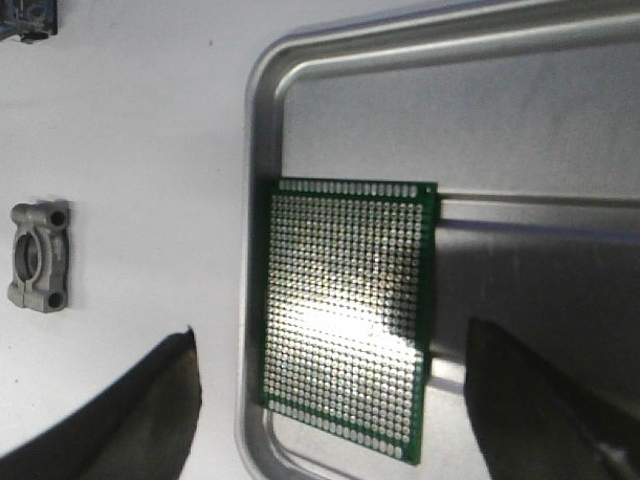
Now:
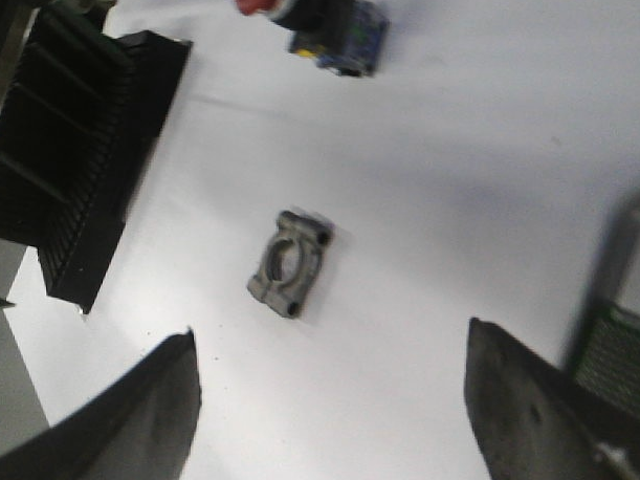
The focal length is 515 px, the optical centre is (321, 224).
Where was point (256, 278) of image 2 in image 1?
[13, 285]
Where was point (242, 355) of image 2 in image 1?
[32, 367]
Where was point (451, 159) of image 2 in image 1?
[143, 94]
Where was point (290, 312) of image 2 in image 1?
[53, 305]
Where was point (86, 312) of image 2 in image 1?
out of view
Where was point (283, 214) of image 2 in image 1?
[14, 209]
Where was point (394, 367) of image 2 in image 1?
[155, 317]
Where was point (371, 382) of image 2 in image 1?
[141, 340]
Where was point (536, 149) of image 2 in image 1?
[202, 59]
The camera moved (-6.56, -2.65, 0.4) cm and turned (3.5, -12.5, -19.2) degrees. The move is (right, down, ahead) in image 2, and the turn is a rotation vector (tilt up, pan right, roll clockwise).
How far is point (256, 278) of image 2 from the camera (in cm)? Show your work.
In image 1: (13, 285)
Lens distortion: small
With the camera's turn undone = (13, 285) rotated by (-3.5, 12.5, 19.2) degrees = (140, 232)
Disparity in x = 140 - 256 = -116 px
Pixels from centre = 140 - 321 = -181 px
Depth = (focal length * move right - pixels from centre * move ahead) / disparity = (515 * (-6.56) - (-181) * 0.4) / (-116) = (-3378.4 - (-72.4)) / (-116) = -3306 / (-116) = 28.5 cm
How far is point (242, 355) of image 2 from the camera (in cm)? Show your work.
In image 1: (32, 367)
Lens distortion: small
With the camera's turn undone = (32, 367) rotated by (-3.5, 12.5, 19.2) degrees = (129, 308)
Disparity in x = 129 - 242 = -113 px
Pixels from centre = 129 - 321 = -192 px
Depth = (focal length * move right - pixels from centre * move ahead) / disparity = (515 * (-6.56) - (-192) * 0.4) / (-113) = (-3378.4 - (-76.8)) / (-113) = -3301.6 / (-113) = 29.2 cm
